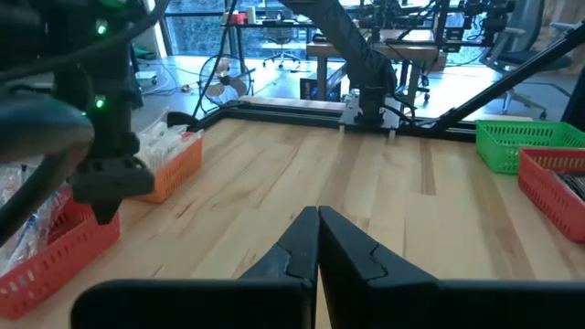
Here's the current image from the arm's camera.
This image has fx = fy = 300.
proximity winner point (245, 90) vs point (175, 138) = point (175, 138)
proximity winner point (288, 182) vs point (278, 117) = point (288, 182)
proximity winner point (166, 249) vs point (92, 28) = point (92, 28)
viewer distance to point (462, 62) = 337.0 centimeters
point (175, 138) → point (245, 90) length = 302.5 centimeters
